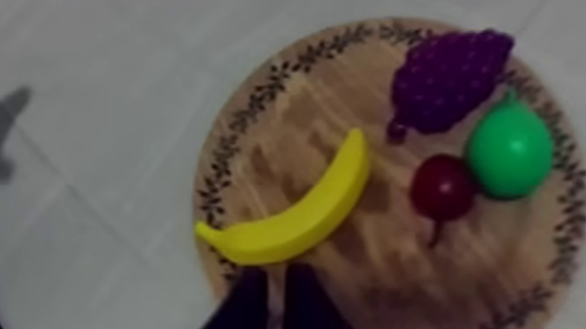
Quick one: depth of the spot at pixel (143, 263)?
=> 430 mm.
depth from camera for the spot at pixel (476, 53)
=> 392 mm.
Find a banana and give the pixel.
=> (294, 210)
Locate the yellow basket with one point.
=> I can't find the yellow basket in this picture.
